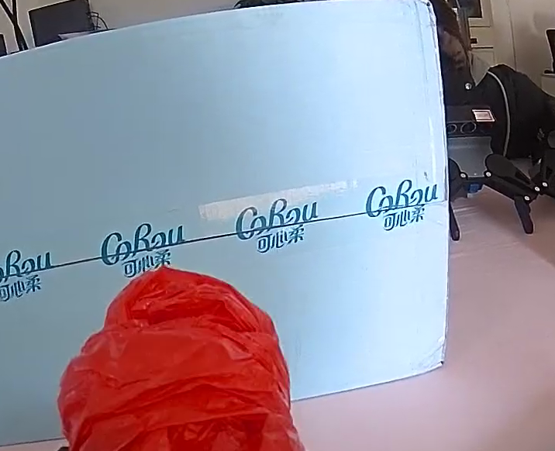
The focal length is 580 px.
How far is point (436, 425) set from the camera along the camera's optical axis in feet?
1.173

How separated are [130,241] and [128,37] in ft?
0.402

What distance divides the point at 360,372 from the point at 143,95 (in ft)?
0.785

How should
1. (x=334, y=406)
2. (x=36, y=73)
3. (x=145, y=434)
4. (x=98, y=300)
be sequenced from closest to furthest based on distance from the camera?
(x=145, y=434), (x=36, y=73), (x=98, y=300), (x=334, y=406)

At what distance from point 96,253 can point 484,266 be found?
1.380 ft

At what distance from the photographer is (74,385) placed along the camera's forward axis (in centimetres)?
11.6

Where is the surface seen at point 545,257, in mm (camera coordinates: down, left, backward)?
(25, -305, -606)

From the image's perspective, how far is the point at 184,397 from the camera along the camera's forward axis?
112 mm

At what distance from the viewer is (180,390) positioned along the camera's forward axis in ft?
0.367

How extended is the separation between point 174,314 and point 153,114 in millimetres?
214

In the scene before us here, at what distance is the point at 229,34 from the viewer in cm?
32.1

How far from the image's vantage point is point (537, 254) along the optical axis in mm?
615

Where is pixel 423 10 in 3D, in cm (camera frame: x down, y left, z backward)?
(-13.6, -9.4, -33.9)

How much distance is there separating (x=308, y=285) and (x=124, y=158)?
0.463 ft

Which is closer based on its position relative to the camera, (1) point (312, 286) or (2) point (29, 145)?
(2) point (29, 145)

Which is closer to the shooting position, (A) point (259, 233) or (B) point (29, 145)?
(B) point (29, 145)

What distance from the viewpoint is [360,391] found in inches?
15.88

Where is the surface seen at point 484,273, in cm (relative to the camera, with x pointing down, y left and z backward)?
(4.3, -21.9, -58.3)

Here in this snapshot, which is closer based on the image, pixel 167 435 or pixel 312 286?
pixel 167 435

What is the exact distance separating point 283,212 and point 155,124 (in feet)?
0.307

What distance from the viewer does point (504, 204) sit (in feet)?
2.617

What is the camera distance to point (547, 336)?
45.0 centimetres

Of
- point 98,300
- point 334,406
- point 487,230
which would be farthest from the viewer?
point 487,230
